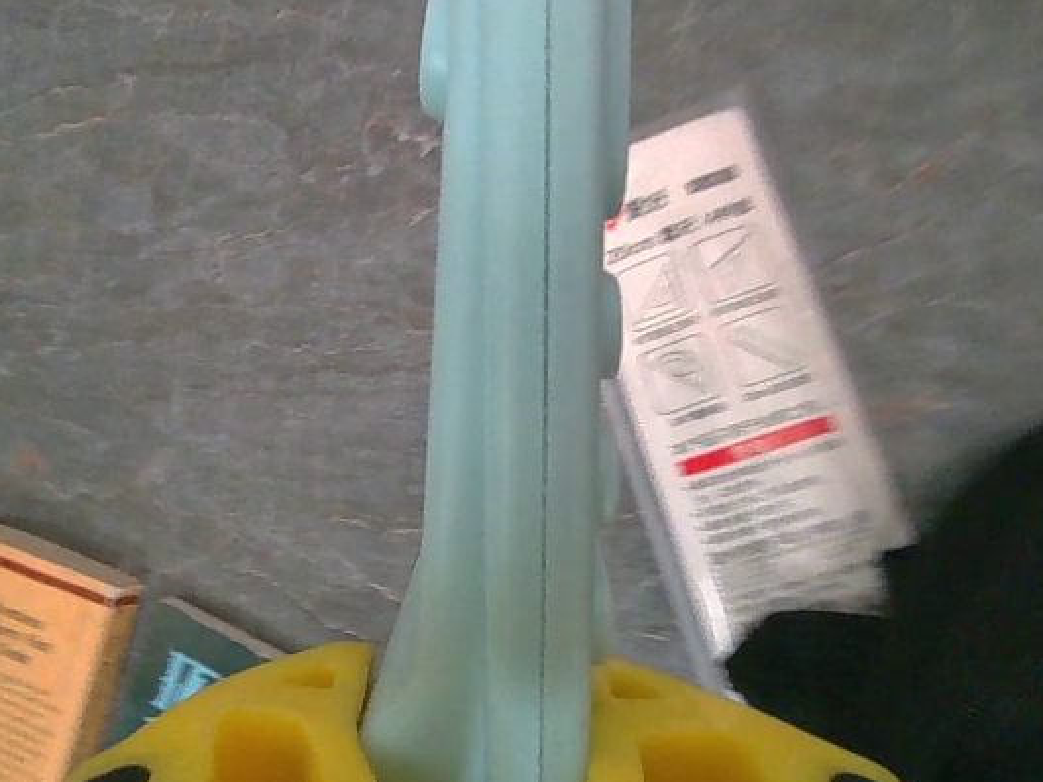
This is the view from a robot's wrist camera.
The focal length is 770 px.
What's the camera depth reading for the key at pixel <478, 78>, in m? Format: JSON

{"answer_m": null}

is there a flat pale blue plastic case here
Format: JSON

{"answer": true}

